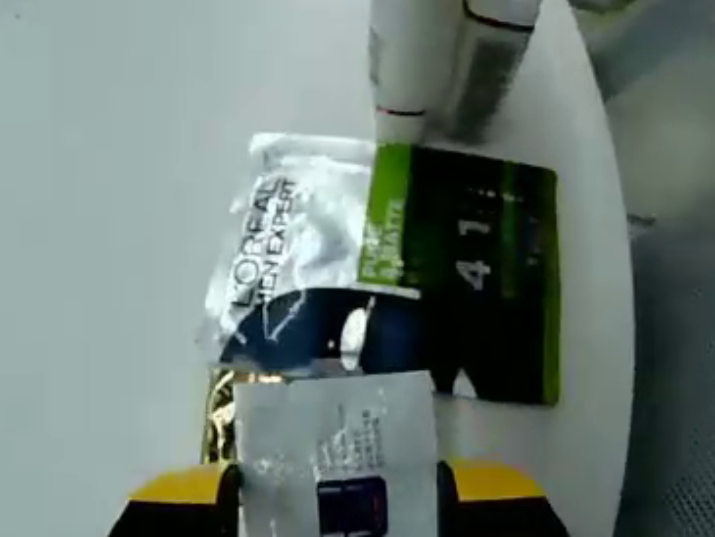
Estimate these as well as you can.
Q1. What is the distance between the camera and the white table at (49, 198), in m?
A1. 0.199m

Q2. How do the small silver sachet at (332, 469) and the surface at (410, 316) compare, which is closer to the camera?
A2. the small silver sachet at (332, 469)

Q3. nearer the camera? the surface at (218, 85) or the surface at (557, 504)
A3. the surface at (557, 504)

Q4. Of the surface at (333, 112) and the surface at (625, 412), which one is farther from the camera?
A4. the surface at (333, 112)

